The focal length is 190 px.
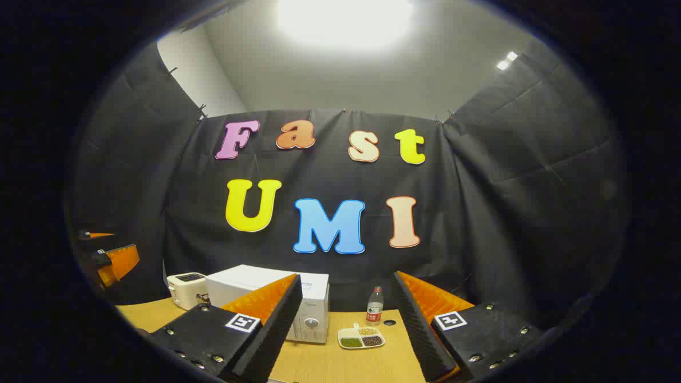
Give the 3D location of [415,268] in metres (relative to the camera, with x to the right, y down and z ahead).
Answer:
(0.359, 0.418, 0.761)

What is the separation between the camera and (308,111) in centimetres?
106.8

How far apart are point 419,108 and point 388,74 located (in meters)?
0.775

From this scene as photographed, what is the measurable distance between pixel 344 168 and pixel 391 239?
1.507 feet

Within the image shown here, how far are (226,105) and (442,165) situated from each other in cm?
262.0

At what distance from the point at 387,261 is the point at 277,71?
2.469 metres

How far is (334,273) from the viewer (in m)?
0.752

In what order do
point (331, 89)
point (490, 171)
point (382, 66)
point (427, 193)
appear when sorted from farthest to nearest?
point (331, 89), point (382, 66), point (427, 193), point (490, 171)

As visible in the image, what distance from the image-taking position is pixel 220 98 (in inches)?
68.12

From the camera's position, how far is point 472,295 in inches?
22.65

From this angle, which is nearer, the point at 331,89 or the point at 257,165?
the point at 257,165

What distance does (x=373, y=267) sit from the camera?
76.6cm

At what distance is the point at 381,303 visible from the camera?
21.86 inches

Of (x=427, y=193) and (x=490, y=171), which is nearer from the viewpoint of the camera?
(x=490, y=171)

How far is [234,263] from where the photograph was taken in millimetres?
736

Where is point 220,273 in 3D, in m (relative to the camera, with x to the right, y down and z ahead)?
(-0.425, 0.319, 0.487)

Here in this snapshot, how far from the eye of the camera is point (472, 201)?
757 mm
